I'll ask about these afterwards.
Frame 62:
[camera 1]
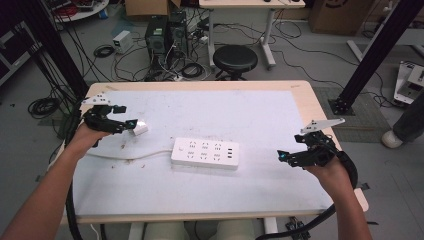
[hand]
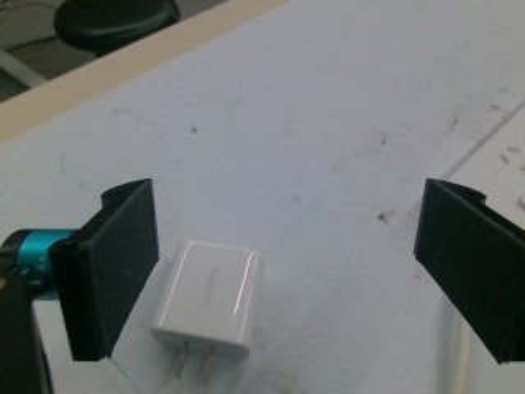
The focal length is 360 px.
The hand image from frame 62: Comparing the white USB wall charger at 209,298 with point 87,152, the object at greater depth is point 87,152.
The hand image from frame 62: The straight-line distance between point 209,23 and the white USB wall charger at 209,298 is 33.6cm.
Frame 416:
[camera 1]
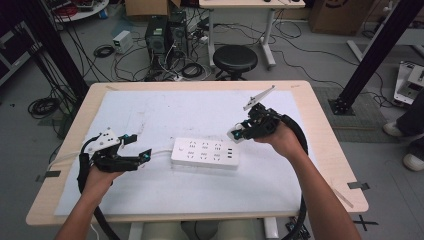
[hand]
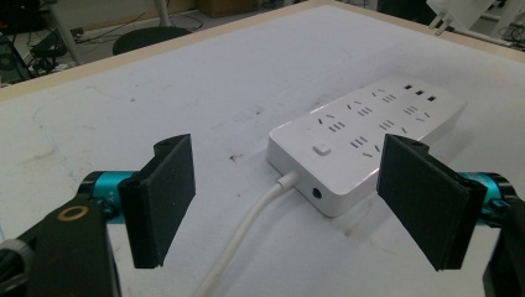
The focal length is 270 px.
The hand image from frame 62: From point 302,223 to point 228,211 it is 4.9cm.
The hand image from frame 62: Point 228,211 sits 23.3cm from the camera.
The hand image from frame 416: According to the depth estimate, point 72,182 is 22.5cm from the camera.
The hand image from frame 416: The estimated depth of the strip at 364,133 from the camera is 24.2cm.
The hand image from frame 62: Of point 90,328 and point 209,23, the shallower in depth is point 90,328.
